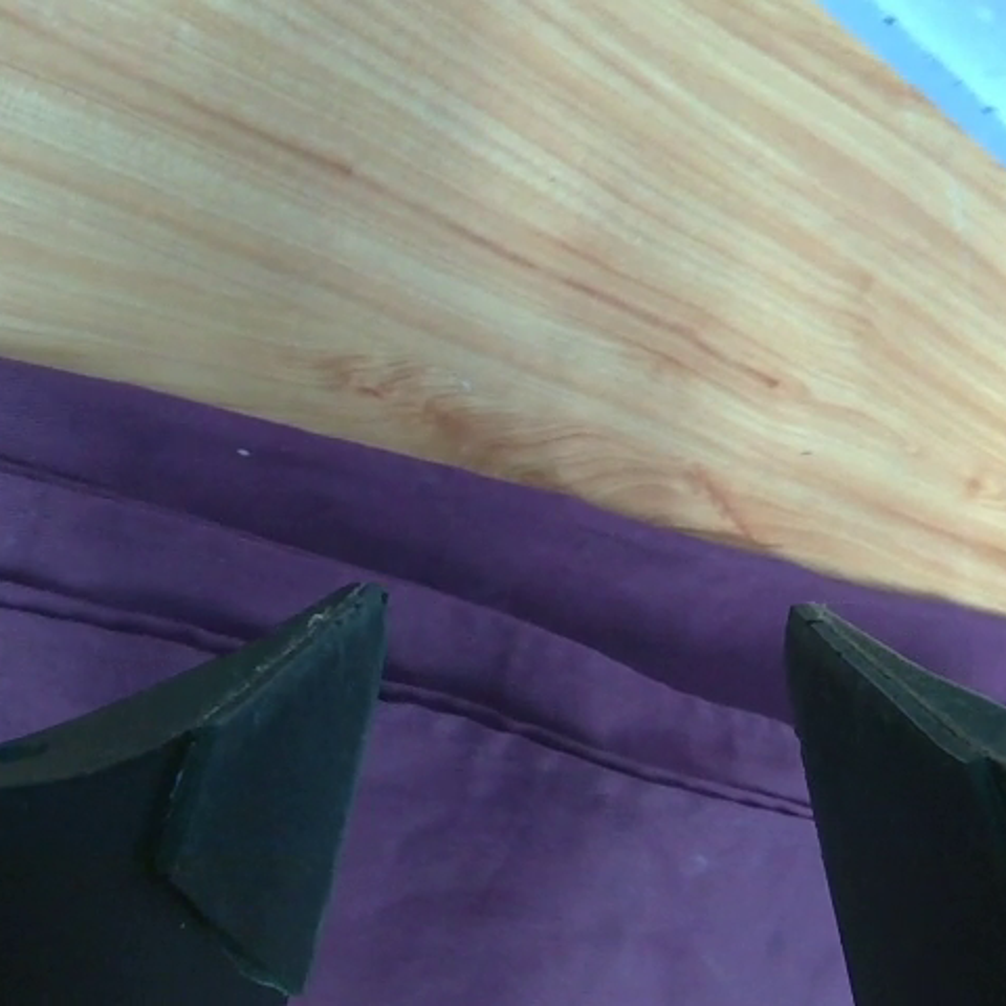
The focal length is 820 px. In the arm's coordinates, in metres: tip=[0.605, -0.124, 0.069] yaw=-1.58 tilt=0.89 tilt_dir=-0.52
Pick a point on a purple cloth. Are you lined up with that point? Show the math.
Purple cloth: at (583, 828)
Spot straight below the gripper: (479, 566)
Offset right in the image ≈ 0.026 m
Offset up in the image ≈ -0.068 m
Image right, in the arm's axes = (cos(yaw), sin(yaw)) = (cos(-1.58), sin(-1.58)) = (-0.009, -1.000)
Image up, in the arm's axes = (-sin(yaw), cos(yaw)) = (1.000, -0.009)
Move = offset right * image right + offset up * image up = 0.026 * (-0.009, -1.000) + (-0.068) * (1.000, -0.009) = (-0.068, -0.025) m
Goal = tip + move = (0.605, -0.124) + (-0.068, -0.025) = (0.537, -0.149) m
Length of the move = sqrt((-0.068)^2 + (-0.025)^2) = 0.072 m
Lined up (within 0.02 m)? 0.072 >= 0.02, so no
